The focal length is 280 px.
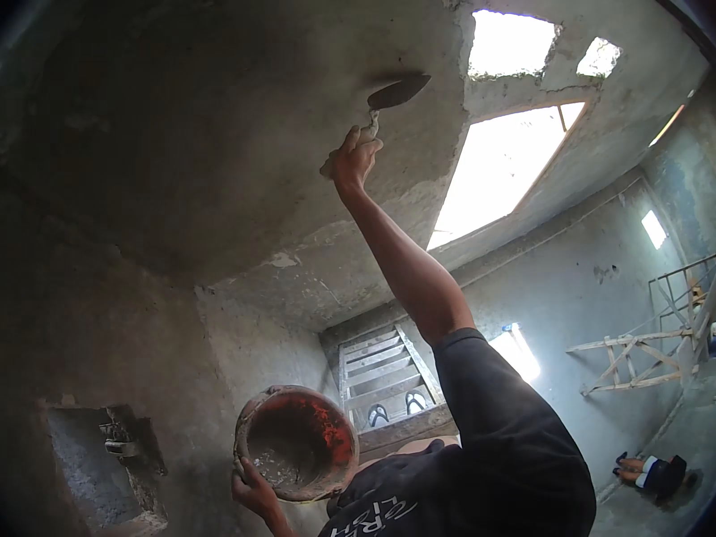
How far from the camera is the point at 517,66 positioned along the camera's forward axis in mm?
553

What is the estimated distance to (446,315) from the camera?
13.14 inches

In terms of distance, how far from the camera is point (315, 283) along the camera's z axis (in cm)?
136.3

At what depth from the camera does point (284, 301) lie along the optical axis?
140.1 cm

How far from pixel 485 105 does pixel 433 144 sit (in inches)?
8.12

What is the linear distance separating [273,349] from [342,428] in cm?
81.5

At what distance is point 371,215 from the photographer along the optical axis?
0.402 m

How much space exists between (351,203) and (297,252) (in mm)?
611

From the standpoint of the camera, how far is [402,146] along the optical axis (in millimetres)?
673

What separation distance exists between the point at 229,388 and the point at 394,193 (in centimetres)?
85.3

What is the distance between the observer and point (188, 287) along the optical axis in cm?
75.2

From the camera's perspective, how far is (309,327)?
222.7cm

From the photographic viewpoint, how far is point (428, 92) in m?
0.507

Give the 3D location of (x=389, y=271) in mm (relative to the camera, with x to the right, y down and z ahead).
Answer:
(46, 4, 399)

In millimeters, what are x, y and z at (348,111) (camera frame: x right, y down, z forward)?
(-18, -316, 492)

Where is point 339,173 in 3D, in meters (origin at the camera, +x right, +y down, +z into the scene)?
(-0.030, -0.151, 0.422)
